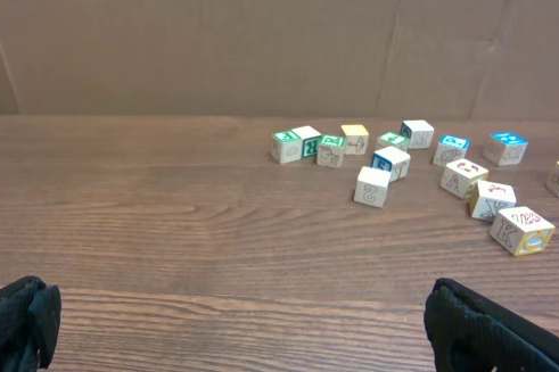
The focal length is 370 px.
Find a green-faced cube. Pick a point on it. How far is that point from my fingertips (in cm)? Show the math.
Where the fingertips would meet: at (224, 298), depth ≈ 9.5 cm
Green-faced cube: at (330, 156), depth ≈ 46.2 cm
Ahead = object depth − fingertip depth = 46.2 − 9.5 = 36.7 cm
Right of the fingertips ≈ 12.9 cm
Down from the fingertips ≈ -4.8 cm
Distance = √(ahead² + right² + down²) = √(36.7² + 12.9² + (-4.8)²) = 39.2 cm
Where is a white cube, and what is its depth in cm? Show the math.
Position in the image: (372, 180)
Edges: (368, 203), (376, 170)
Apparent span = √((376 − 368)² + (203 − 170)²) = 34 px
Actual span ≈ 3.6 cm
Depth = focal length × actual span / apparent span = 370 × 3.6 / 34 = 39.2 cm
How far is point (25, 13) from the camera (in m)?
0.595
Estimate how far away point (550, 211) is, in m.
0.380
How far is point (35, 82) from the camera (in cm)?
65.7
